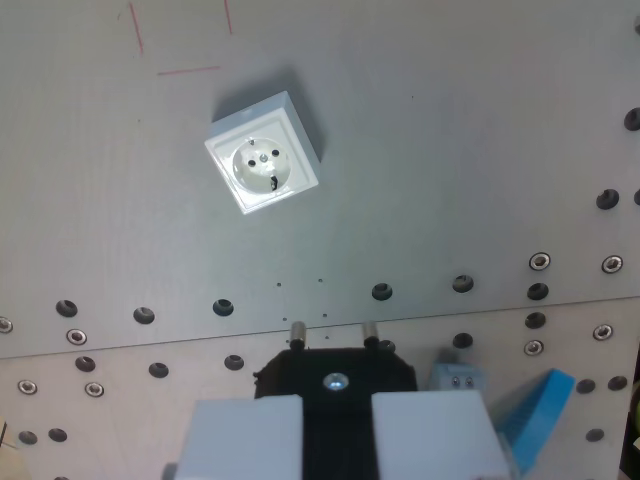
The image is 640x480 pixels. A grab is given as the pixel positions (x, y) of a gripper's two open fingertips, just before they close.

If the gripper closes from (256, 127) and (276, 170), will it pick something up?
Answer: No

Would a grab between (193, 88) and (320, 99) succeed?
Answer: No

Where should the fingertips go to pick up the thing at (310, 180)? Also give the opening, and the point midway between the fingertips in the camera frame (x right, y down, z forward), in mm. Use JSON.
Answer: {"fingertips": [[214, 172], [317, 128]], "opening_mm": 83, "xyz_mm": [-39, -76, 448]}

